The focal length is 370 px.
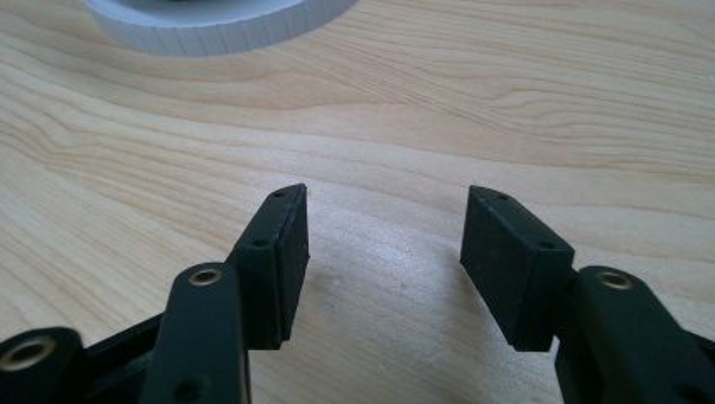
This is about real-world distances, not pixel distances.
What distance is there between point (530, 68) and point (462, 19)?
0.044 m

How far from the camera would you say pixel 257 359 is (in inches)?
4.03

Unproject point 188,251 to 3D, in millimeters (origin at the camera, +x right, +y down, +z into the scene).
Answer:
(-56, 16, 121)

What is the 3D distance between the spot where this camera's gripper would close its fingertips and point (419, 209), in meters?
0.019

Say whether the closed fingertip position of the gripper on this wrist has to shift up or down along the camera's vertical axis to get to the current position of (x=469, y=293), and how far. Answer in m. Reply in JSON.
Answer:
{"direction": "down", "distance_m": 0.019}

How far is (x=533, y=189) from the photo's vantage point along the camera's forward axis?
127mm

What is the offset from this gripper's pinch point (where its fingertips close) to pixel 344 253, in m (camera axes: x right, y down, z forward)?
(-0.013, 0.008, 0.005)

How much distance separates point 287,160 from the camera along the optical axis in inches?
5.44

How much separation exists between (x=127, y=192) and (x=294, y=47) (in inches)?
3.82

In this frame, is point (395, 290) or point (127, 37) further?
point (127, 37)

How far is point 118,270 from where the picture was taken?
0.119 m

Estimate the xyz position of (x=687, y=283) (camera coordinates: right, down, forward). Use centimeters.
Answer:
(9.8, 2.4, 10.8)

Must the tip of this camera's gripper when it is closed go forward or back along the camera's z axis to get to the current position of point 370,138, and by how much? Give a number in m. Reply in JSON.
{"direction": "forward", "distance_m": 0.029}

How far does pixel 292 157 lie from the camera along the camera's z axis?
0.139 meters

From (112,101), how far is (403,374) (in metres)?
0.164

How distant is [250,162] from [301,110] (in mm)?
32

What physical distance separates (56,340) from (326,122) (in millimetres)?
112

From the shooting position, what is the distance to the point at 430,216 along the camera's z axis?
123 millimetres

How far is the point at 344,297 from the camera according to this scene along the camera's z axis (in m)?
0.111

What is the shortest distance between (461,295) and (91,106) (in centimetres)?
17.1

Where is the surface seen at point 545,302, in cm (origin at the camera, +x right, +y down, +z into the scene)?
(3.8, 2.0, 7.3)

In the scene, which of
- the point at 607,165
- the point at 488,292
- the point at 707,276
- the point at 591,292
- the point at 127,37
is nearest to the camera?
the point at 591,292

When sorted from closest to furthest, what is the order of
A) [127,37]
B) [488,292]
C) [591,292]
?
[591,292], [488,292], [127,37]

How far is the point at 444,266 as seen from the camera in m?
0.114

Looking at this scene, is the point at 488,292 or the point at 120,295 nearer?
the point at 488,292

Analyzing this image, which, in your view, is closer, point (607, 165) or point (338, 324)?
point (338, 324)

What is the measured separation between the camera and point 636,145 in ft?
0.442
